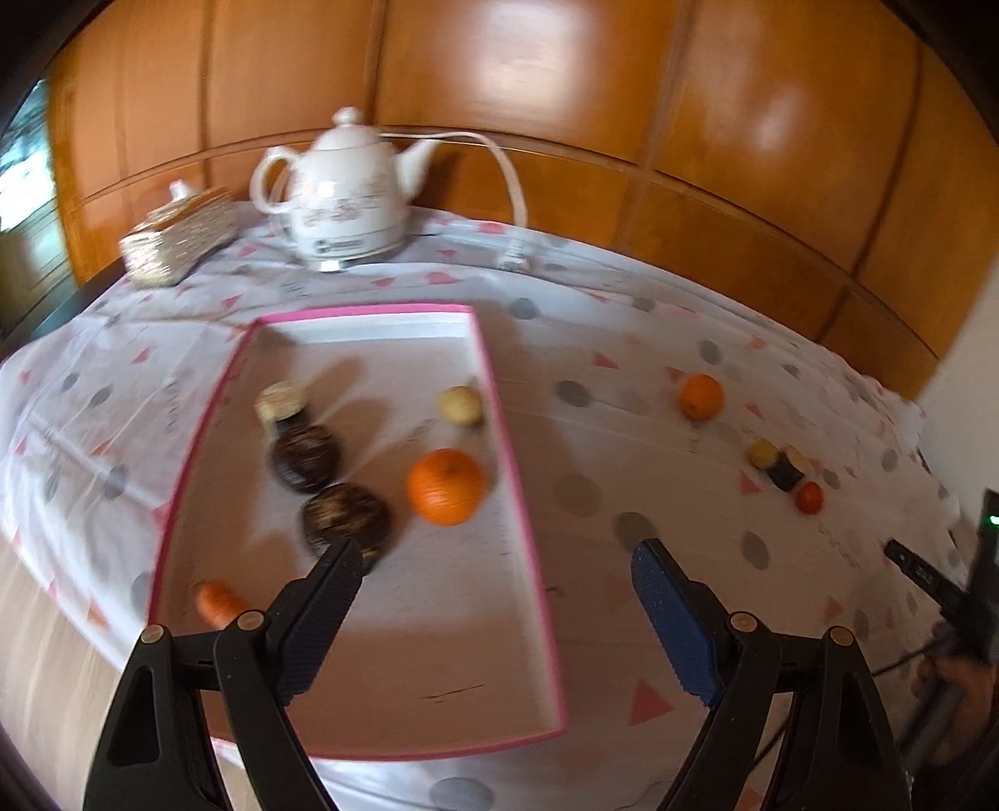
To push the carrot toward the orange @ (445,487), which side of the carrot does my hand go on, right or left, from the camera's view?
left
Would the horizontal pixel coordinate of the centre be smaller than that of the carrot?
no
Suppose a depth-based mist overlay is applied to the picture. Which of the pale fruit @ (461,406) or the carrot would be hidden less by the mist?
the carrot
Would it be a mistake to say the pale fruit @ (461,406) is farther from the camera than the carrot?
no
